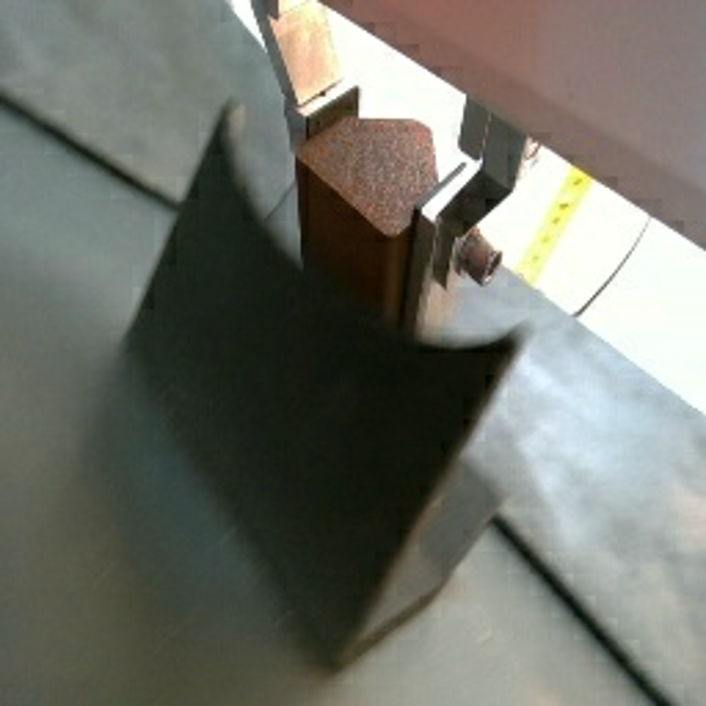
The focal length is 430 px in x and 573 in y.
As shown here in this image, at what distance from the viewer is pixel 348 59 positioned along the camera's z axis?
0.68 metres

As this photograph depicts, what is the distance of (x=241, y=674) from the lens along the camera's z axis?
8.7 cm

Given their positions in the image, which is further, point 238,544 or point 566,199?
point 566,199

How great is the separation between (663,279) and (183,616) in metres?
0.54

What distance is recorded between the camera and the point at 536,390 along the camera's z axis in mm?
359

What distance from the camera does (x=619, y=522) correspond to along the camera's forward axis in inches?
11.65

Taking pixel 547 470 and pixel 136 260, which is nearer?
pixel 136 260

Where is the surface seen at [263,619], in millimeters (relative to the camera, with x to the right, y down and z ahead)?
(-19, 47, 103)

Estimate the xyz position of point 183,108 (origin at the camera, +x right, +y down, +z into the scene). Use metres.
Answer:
(-0.148, -0.170, 0.393)

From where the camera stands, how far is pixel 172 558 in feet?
0.32

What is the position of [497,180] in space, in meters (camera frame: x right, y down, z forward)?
(0.036, -0.031, 0.101)

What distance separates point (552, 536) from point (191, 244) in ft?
0.88

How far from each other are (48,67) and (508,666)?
1.250 ft

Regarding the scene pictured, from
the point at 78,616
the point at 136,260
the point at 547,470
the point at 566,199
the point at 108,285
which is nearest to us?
the point at 78,616

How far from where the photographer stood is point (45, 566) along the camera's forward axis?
78mm

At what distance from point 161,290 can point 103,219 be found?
0.12 m

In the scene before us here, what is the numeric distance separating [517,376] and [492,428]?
0.176 feet

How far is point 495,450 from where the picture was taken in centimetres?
32.4

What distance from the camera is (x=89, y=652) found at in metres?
0.07

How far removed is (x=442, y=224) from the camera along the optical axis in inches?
4.17

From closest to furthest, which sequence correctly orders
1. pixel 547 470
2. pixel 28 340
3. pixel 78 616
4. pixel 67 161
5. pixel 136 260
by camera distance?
pixel 78 616
pixel 28 340
pixel 136 260
pixel 67 161
pixel 547 470

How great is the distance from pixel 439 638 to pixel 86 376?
0.425ft

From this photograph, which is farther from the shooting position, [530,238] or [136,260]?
[530,238]
